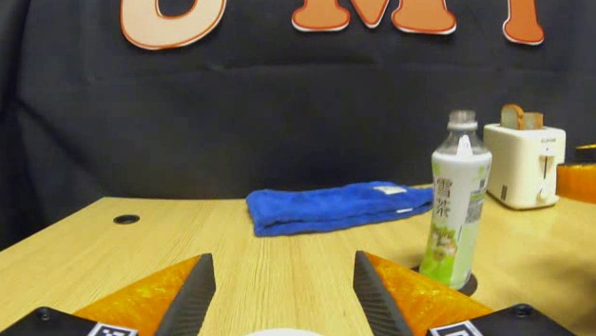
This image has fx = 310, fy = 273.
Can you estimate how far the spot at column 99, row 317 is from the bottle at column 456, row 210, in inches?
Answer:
11.8
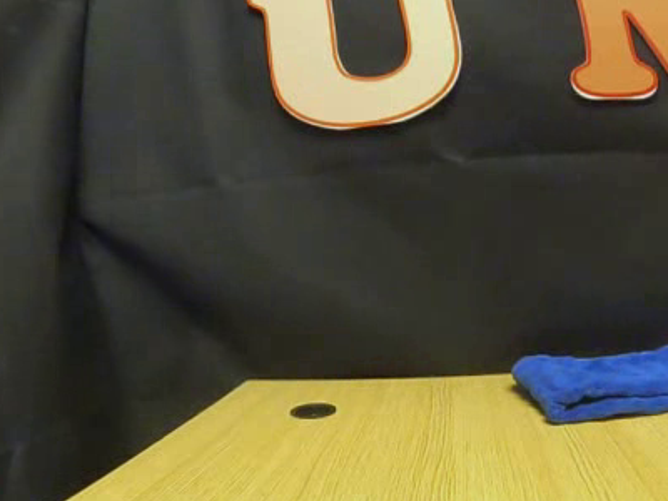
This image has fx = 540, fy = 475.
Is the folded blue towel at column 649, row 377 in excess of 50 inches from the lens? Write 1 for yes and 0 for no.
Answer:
0
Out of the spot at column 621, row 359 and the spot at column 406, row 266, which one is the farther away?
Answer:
spot at column 406, row 266
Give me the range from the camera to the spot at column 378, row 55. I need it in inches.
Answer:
27.9
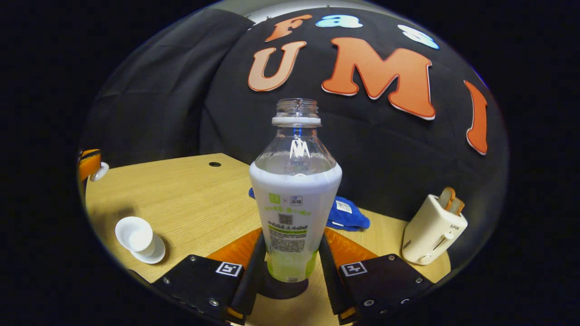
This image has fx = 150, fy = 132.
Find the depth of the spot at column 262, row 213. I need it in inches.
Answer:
3.4
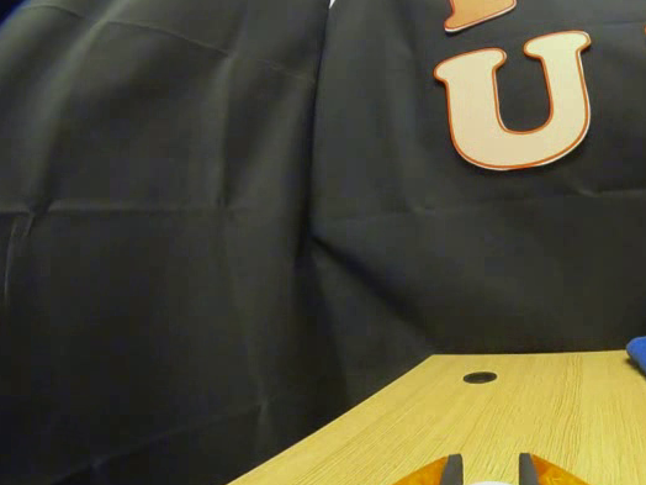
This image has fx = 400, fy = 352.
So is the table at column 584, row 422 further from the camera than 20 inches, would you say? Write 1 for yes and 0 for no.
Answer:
0
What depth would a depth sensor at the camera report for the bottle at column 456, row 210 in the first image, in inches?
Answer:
10.8
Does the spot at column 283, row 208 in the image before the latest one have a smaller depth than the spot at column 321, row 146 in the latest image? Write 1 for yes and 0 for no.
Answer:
1
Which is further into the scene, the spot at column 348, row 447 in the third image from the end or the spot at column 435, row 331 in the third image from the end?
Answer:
spot at column 435, row 331 in the third image from the end
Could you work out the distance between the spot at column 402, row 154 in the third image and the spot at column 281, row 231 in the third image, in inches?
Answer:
15.1
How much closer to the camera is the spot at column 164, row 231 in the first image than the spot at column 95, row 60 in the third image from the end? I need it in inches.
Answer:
10.4
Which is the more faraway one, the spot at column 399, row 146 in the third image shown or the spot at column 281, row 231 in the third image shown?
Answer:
spot at column 399, row 146 in the third image shown
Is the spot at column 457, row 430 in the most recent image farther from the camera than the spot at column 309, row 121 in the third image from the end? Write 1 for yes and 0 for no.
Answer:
0
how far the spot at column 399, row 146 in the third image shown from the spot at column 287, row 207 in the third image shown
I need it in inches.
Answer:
14.9
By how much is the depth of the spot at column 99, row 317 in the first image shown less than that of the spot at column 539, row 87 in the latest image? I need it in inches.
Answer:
21.1
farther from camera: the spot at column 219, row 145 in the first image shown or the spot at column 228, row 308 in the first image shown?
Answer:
spot at column 219, row 145 in the first image shown
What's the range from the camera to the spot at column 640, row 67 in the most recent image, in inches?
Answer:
18.7
